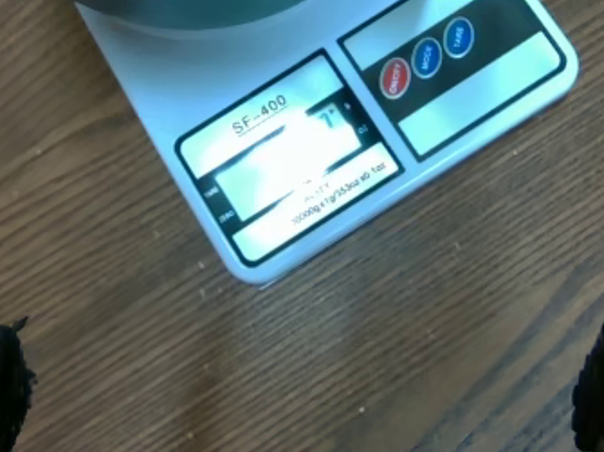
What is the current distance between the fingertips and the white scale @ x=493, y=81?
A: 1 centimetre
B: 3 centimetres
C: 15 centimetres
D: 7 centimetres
C: 15 centimetres
